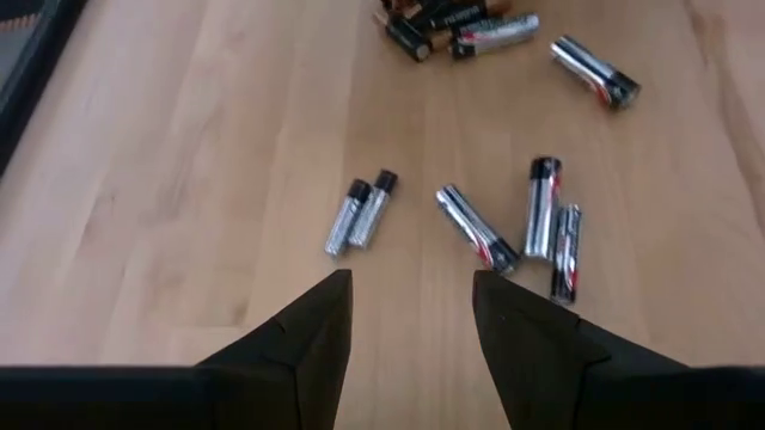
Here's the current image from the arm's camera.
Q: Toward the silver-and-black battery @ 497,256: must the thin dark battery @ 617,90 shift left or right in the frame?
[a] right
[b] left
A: b
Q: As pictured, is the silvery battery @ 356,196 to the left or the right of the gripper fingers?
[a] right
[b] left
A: b
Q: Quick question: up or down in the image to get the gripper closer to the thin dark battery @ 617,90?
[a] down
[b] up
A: b
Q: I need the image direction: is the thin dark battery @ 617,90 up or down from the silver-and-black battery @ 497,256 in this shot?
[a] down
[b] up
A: b
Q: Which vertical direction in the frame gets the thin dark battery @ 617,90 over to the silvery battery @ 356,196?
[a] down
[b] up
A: a
